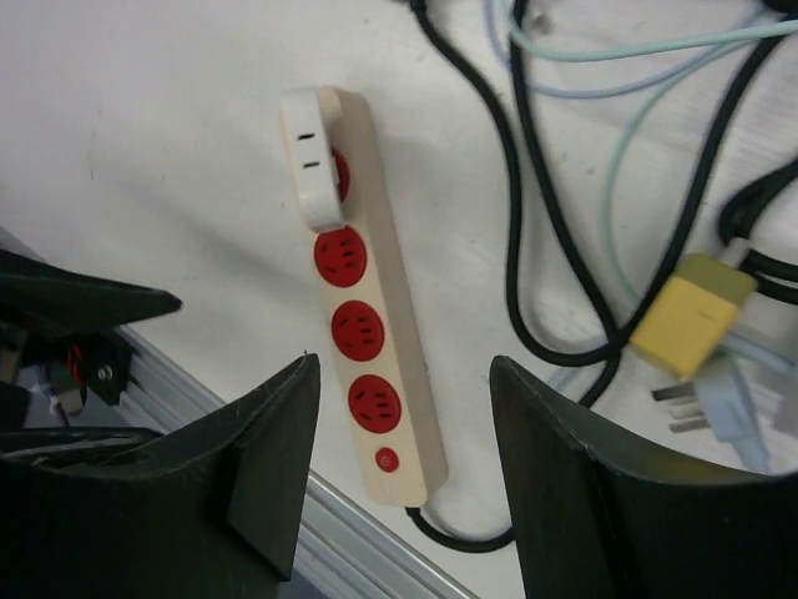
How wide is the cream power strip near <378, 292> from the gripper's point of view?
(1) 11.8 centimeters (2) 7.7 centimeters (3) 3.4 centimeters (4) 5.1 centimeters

(4) 5.1 centimeters

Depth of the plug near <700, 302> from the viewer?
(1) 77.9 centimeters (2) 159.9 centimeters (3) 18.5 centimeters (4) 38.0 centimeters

(3) 18.5 centimeters

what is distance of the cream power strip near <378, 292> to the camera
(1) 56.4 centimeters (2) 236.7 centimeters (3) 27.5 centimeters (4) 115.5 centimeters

(3) 27.5 centimeters

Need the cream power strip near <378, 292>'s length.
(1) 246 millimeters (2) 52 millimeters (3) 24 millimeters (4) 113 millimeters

(1) 246 millimeters

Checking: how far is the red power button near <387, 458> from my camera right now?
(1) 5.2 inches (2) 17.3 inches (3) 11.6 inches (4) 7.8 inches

(3) 11.6 inches

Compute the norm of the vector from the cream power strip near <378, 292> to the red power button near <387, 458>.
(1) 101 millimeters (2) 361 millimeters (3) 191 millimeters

(1) 101 millimeters

